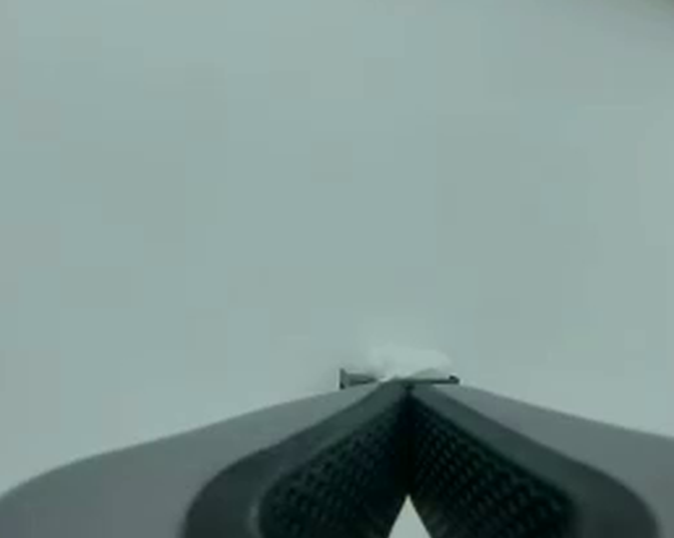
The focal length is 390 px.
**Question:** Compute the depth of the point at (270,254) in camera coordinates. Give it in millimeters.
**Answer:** 637

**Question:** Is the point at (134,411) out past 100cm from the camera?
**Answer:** no

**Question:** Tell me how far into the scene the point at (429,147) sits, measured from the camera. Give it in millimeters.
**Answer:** 689

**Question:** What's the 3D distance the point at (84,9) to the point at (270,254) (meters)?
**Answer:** 0.609

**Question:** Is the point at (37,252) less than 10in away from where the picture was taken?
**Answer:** no

